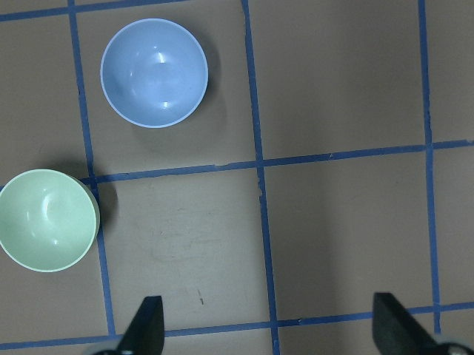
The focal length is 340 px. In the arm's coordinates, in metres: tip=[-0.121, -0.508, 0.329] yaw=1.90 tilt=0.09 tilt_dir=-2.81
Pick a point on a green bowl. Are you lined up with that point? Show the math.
Green bowl: at (49, 218)
Spot straight below the gripper: (249, 212)
Offset right in the image ~ -0.287 m
Offset up in the image ~ -0.003 m
Image right, in the arm's axes = (cos(yaw), sin(yaw)) = (cos(1.90), sin(1.90)) = (-0.323, 0.946)
Image up, in the arm's axes = (-sin(yaw), cos(yaw)) = (-0.946, -0.323)
Move = offset right * image right + offset up * image up = -0.287 * (-0.323, 0.946) + (-0.003) * (-0.946, -0.323) = (0.096, -0.271) m
Target = tip + move = (-0.121, -0.508) + (0.096, -0.271) = (-0.025, -0.779) m
Length of the move = sqrt(0.096**2 + (-0.271)**2) = 0.288 m
Lined up (within 0.02 m)? 0.288 >= 0.02, so no
